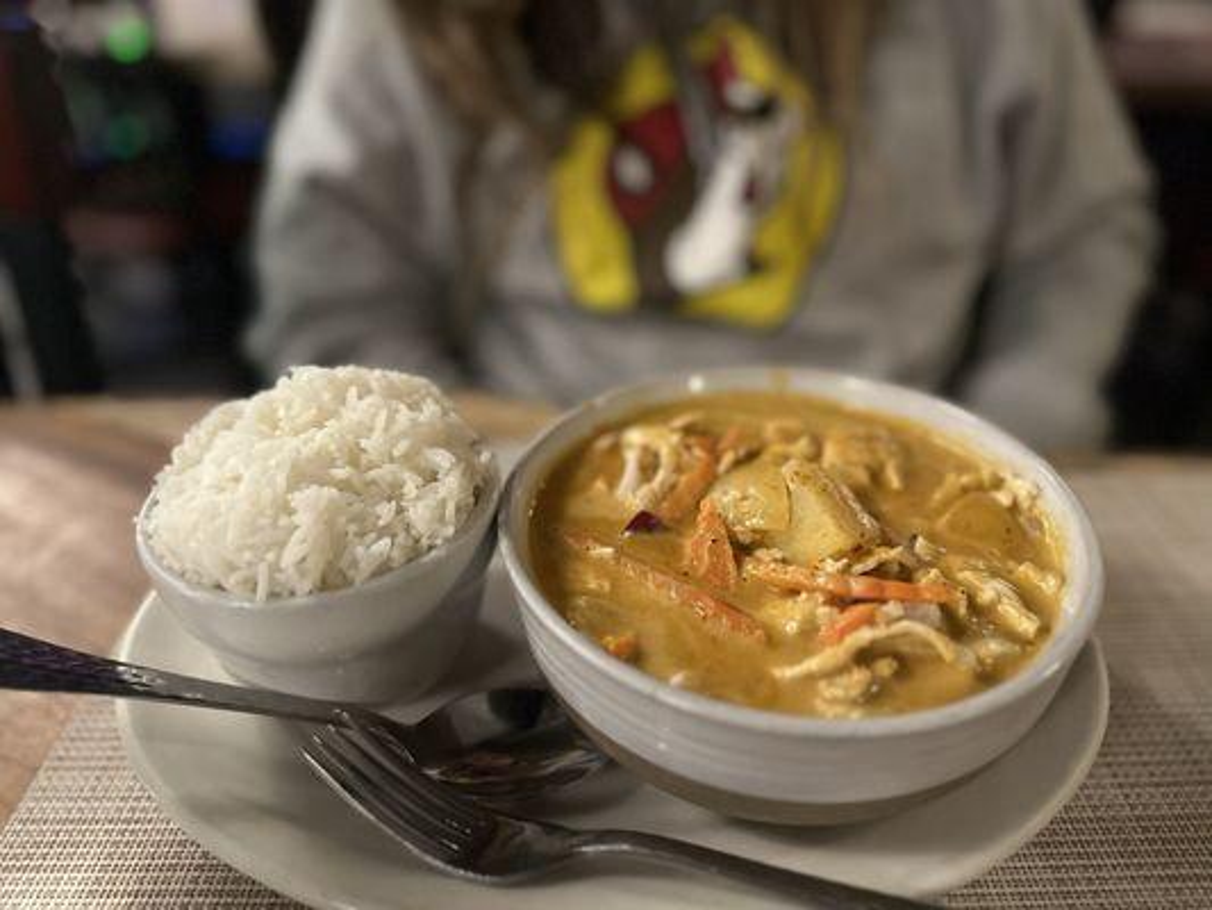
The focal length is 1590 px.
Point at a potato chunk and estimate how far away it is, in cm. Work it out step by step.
Location: (822, 517)
Opposite edges: (783, 467), (847, 551)
Size in the image = √((847 − 783)² + (551 − 467)²) = 106 px
True size ≈ 3.0 cm
Depth = focal length × true size / size in the image = 1590 × 3.0 / 106 = 45.0 cm
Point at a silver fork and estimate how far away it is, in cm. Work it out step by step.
Location: (521, 840)
Opposite edges: (312, 767), (922, 904)
Size in the image = √((922 − 312)² + (904 − 767)²) = 625 px
True size ≈ 16.3 cm
Depth = focal length × true size / size in the image = 1590 × 16.3 / 625 = 41.5 cm
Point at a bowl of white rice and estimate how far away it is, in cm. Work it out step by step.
Location: (328, 535)
Opposite edges: (142, 558), (492, 508)
Size in the image = √((492 − 142)² + (558 − 508)²) = 354 px
True size ≈ 9.9 cm
Depth = focal length × true size / size in the image = 1590 × 9.9 / 354 = 44.5 cm
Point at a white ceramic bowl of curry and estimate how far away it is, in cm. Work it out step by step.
Location: (778, 738)
Opposite edges: (524, 619), (1074, 656)
Size in the image = √((1074 − 524)² + (656 − 619)²) = 551 px
True size ≈ 13.9 cm
Depth = focal length × true size / size in the image = 1590 × 13.9 / 551 = 40.1 cm
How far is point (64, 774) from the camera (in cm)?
46.3
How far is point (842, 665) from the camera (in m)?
0.411
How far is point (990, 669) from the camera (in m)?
0.417
